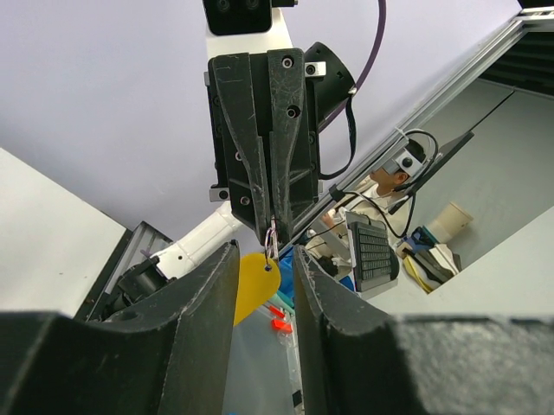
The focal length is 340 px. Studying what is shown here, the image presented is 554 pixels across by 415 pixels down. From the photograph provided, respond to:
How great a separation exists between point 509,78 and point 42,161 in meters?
4.19

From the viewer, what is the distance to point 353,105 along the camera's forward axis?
29.45 inches

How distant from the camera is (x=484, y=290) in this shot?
221.3 cm

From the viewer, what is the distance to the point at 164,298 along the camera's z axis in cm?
8.6

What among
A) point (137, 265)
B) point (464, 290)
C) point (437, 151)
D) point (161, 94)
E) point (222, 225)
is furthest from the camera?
point (464, 290)

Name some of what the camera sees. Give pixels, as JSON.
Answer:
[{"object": "yellow keyring", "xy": [252, 290]}]

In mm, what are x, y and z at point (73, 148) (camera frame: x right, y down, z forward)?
(-450, -141, 751)

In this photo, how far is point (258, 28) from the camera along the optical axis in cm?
22.1

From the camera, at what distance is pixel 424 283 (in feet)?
8.37

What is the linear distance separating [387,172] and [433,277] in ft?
6.82

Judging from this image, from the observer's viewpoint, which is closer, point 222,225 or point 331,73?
point 331,73

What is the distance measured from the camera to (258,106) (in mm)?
207

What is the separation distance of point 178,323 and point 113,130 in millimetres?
778

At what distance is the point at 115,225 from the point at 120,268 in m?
0.13

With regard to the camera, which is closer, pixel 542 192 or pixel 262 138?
pixel 262 138

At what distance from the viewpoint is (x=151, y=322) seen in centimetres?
6.7

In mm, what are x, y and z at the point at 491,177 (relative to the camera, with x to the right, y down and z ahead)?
(1943, -304, 3030)

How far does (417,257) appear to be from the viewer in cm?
271.4
